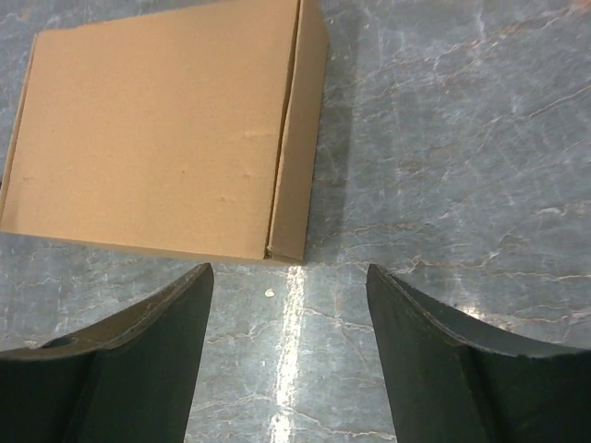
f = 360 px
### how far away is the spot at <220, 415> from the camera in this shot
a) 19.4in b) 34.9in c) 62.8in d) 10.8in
d) 10.8in

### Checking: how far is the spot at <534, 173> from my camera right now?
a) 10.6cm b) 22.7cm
b) 22.7cm

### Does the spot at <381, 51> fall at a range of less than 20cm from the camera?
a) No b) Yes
a) No

